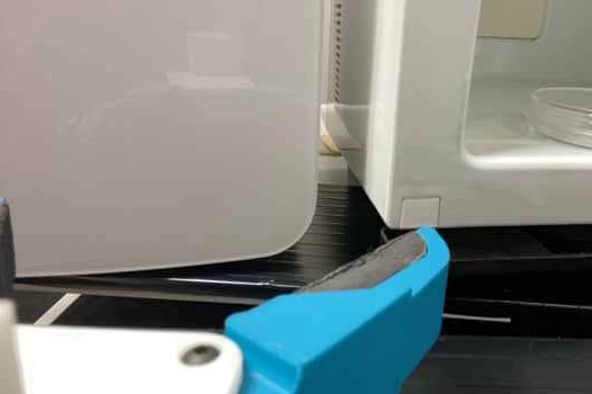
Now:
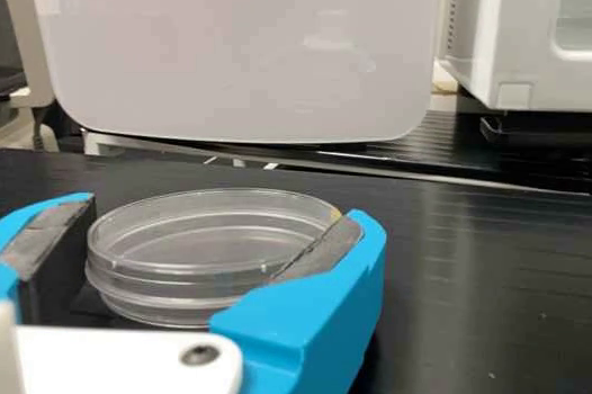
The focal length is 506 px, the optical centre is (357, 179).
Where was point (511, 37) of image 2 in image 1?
[412, 143]
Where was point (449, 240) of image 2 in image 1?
out of view
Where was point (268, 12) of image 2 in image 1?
[82, 107]
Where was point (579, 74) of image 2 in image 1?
[494, 185]
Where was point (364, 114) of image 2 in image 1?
[231, 228]
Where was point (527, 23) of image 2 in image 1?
[431, 126]
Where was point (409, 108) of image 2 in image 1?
[290, 217]
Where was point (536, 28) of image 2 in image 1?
[442, 132]
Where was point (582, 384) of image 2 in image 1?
out of view
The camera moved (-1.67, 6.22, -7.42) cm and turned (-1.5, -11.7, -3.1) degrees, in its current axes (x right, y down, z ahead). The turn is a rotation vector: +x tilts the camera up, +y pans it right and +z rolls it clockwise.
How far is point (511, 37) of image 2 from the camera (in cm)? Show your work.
Same point in image 1: (412, 143)
Lens distortion: small
Without the rotation = (412, 143) rotated by (1.5, 11.7, 3.1) degrees = (523, 134)
Shift in y = 134 - 37 = 97 px
Pixels from centre = 134 - 179 = -45 px
Depth = (focal length * move down - pixels from centre * move ahead) / shift = (506 * 6.22 - (-45) * (-7.42)) / 97 = (3147.32 - 333.9) / 97 = 2813.42 / 97 = 29.0 cm
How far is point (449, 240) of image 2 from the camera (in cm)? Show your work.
Same point in image 1: out of view, so can't triangulate
Estimated depth ≈ 24.2 cm
